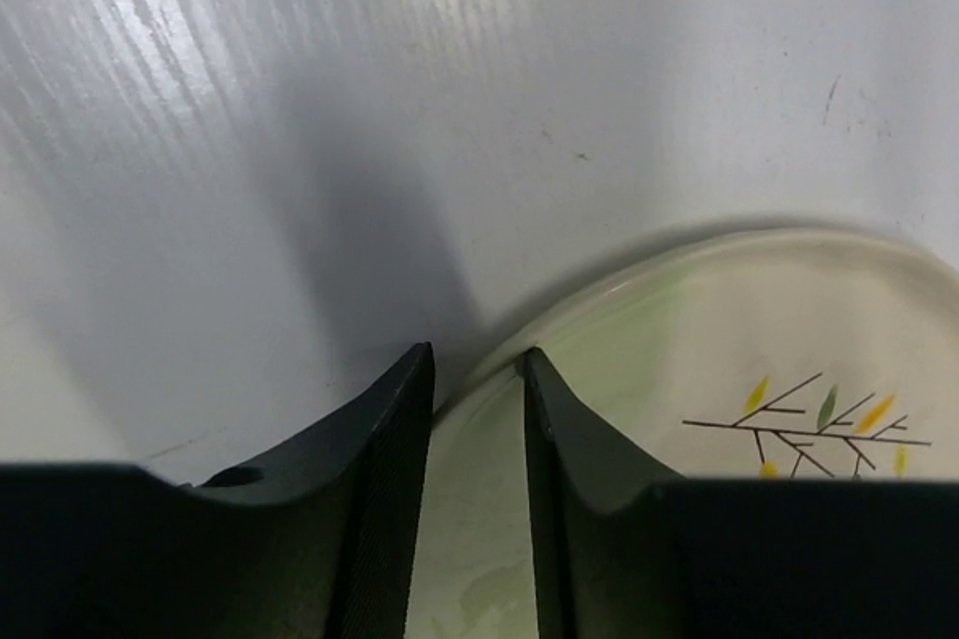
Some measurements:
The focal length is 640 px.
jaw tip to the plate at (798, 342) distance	9 centimeters.
